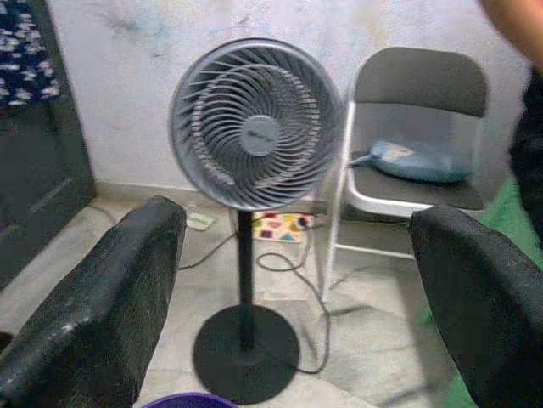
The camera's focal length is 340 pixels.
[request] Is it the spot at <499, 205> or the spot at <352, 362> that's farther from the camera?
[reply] spot at <352, 362>
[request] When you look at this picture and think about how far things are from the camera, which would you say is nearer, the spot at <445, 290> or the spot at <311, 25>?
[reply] spot at <445, 290>
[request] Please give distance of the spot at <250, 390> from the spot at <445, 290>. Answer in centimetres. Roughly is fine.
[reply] 88
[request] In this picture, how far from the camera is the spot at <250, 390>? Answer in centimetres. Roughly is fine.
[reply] 84
